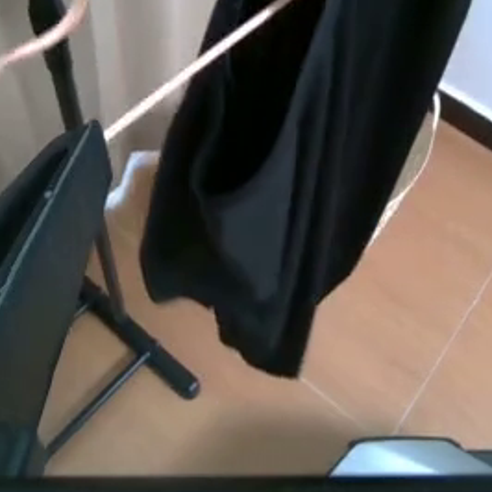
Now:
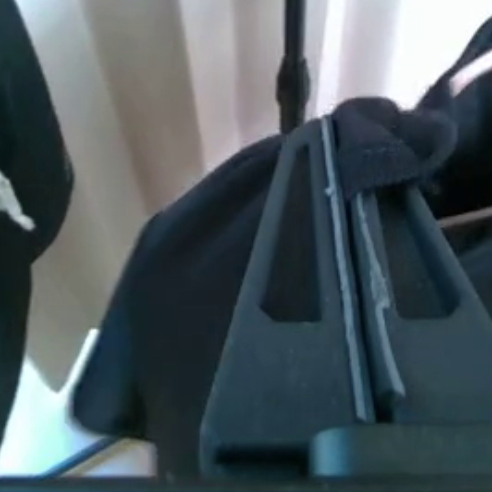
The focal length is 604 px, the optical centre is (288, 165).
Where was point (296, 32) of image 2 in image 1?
out of view
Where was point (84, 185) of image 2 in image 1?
out of view
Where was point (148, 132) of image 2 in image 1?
out of view
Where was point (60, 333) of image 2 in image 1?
out of view
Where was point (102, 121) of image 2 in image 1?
out of view
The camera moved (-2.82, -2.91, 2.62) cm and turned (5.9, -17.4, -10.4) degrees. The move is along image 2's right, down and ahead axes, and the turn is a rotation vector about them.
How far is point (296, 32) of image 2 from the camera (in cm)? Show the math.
Same point in image 1: out of view, so can't triangulate
Depth by eye: about 53.6 cm
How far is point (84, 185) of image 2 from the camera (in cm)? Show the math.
Same point in image 1: out of view, so can't triangulate
Depth by eye: about 94.1 cm
